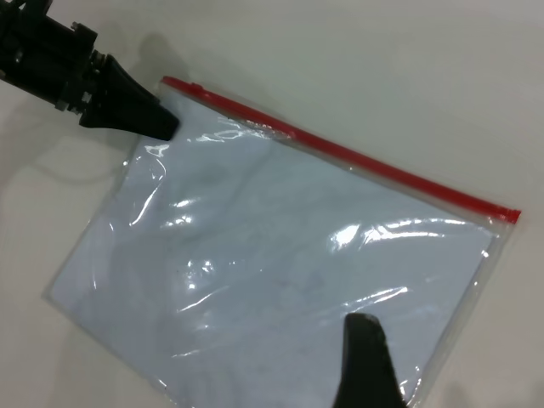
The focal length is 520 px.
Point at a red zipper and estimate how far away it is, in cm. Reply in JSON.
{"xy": [426, 186], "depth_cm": 35.7}
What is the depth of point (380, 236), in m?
0.356
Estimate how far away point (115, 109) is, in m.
0.400
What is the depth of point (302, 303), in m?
0.359
